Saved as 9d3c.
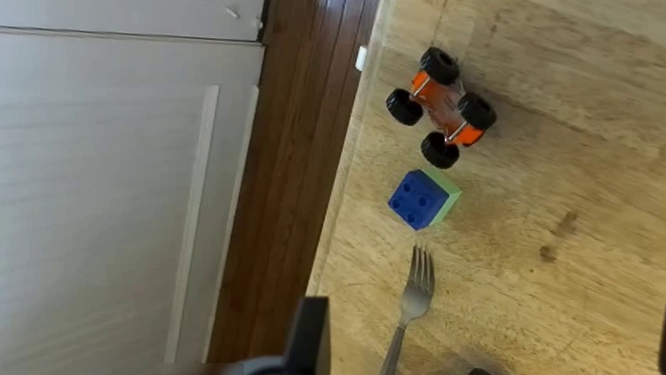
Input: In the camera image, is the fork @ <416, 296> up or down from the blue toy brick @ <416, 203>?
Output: down
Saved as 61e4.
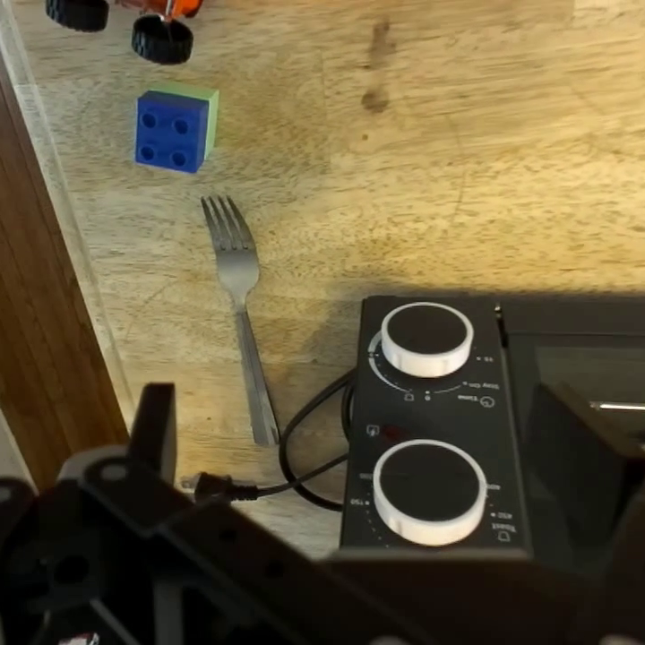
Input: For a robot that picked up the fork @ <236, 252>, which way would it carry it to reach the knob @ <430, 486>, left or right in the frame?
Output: right
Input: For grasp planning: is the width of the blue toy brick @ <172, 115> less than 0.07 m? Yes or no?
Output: yes
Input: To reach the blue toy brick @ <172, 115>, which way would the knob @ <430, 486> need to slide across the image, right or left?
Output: left
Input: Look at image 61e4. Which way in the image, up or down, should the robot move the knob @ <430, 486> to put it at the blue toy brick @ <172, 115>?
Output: up
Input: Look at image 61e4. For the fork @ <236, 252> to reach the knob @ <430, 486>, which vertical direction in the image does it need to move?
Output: down
